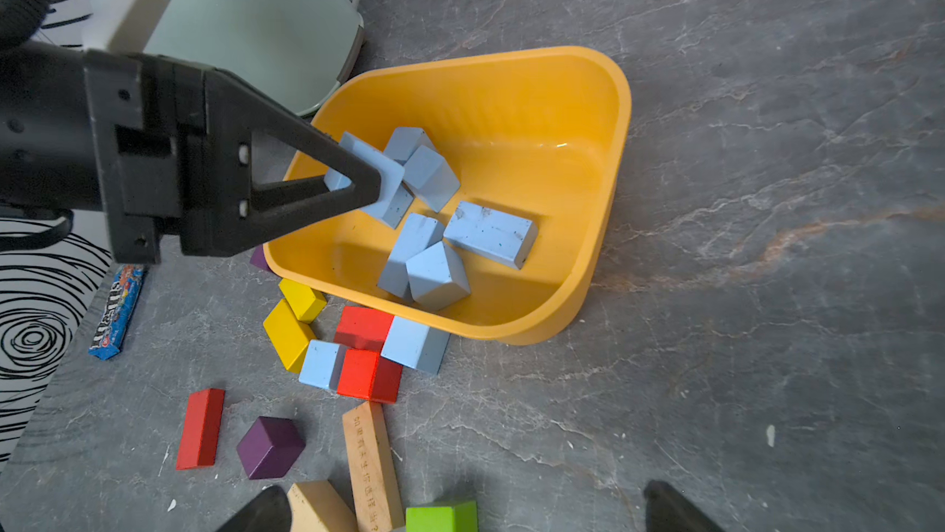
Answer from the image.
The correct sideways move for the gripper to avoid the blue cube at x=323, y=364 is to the right.
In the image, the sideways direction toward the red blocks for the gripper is left.
